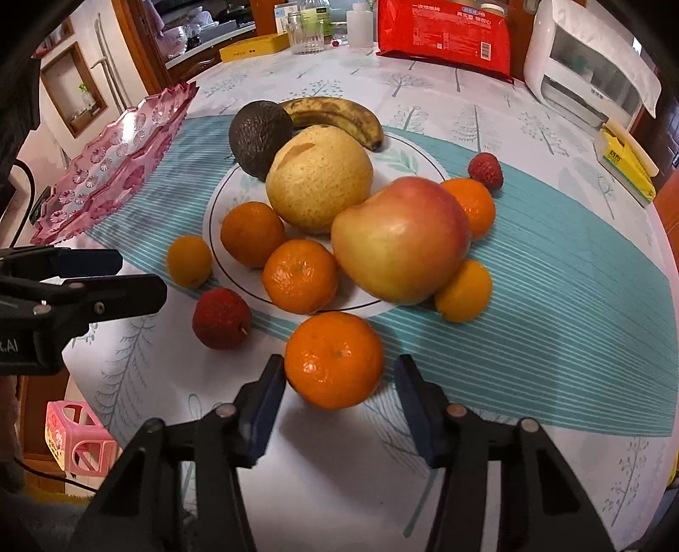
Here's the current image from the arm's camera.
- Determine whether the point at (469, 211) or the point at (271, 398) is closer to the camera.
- the point at (271, 398)
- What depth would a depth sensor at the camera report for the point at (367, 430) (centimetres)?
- approx. 12 centimetres
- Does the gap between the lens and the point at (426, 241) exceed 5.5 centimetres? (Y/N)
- Y
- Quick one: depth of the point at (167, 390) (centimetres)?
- approx. 13 centimetres
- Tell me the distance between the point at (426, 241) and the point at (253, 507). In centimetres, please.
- approx. 16 centimetres
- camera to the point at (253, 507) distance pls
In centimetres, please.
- approx. 10 centimetres
